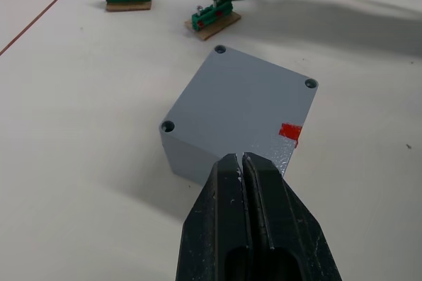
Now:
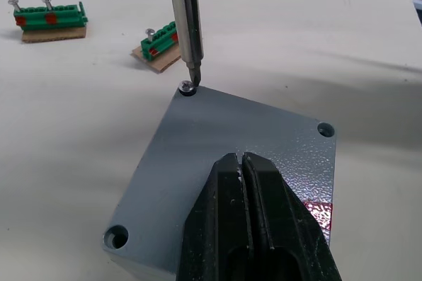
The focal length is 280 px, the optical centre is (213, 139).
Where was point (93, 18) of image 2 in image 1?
out of view
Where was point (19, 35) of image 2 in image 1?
[104, 5]
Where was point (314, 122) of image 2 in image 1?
[304, 78]
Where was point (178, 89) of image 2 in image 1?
[213, 48]
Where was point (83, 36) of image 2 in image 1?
[149, 8]
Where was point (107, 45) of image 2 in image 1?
[166, 17]
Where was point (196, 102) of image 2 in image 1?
[223, 59]
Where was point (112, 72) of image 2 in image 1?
[168, 38]
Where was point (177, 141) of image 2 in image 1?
[208, 82]
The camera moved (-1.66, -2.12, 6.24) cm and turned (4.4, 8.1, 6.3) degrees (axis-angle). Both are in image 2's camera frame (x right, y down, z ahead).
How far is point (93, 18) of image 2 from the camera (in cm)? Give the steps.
Match in image 1: out of view, so can't triangulate
Depth by eye: about 23.1 cm
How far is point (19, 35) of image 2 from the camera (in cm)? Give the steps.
Match in image 1: (104, 5)
Lens distortion: small
Corrected for the turn = (104, 5) rotated by (-4.4, -8.1, -6.3) degrees = (46, 37)
Shift in x = 46 - 19 = 27 px
Pixels from centre = 46 - 213 = -167 px
Depth = (focal length * move right - pixels from centre * move ahead) / shift = (280 * (-1.66) - (-167) * 6.24) / 27 = (-464.8 - (-1042.08)) / 27 = 577.28 / 27 = 21.4 cm
